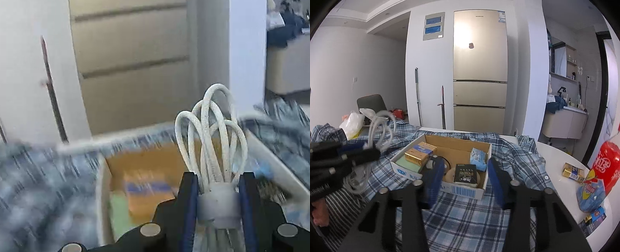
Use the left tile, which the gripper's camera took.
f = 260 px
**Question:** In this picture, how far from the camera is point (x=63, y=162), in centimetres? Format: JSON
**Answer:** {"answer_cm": 47}

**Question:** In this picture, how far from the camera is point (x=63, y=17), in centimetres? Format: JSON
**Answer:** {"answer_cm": 145}

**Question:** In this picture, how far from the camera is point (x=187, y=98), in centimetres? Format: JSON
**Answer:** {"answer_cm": 129}

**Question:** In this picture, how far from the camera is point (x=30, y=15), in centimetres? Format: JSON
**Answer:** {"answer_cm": 140}

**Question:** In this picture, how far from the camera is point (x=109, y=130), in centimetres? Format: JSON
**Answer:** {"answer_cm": 128}

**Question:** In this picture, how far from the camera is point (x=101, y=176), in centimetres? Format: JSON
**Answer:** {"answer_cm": 36}

